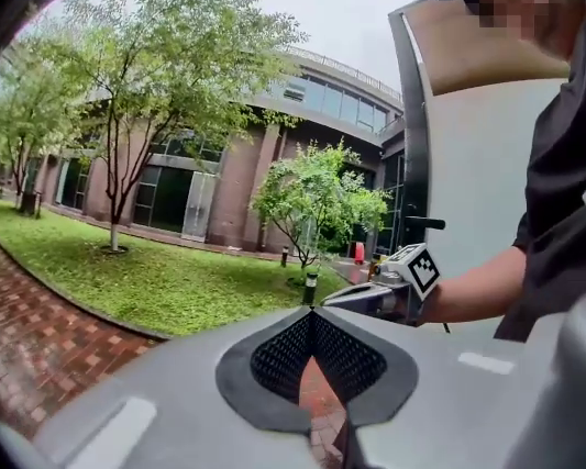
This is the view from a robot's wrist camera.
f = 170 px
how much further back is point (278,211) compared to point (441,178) Roughly 8.2ft
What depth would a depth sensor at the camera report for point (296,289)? Roughly 9.4ft
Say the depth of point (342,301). Roughly 0.7ft
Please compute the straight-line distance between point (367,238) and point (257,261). Roughly 15.0ft
